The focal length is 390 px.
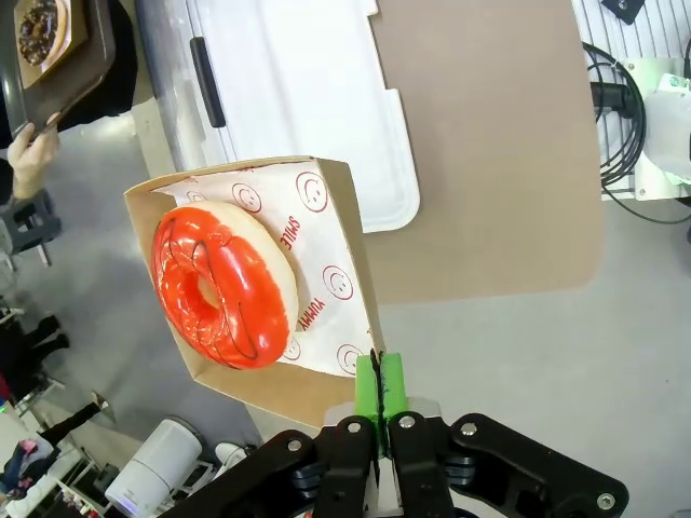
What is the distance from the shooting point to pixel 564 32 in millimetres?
364

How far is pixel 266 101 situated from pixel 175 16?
19.6cm

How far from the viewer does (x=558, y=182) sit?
44.7 cm

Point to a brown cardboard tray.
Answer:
(340, 205)

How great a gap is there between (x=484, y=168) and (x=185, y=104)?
413 millimetres

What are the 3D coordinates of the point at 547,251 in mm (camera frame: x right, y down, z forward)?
(287, -21, 487)

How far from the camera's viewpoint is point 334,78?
446mm

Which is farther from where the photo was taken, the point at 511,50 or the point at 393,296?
the point at 393,296

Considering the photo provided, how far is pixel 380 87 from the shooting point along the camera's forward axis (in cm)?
44.4

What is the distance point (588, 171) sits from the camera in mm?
429

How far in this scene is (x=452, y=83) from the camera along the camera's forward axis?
1.417ft

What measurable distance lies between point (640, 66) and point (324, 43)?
0.521m

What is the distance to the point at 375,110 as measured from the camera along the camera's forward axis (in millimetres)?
456

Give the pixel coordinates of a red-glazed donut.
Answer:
(221, 285)

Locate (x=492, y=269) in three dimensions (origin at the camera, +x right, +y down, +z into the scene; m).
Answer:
(0.214, 0.003, 0.517)

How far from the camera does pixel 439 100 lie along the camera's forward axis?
1.456 feet

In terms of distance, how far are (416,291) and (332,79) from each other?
1.013 feet
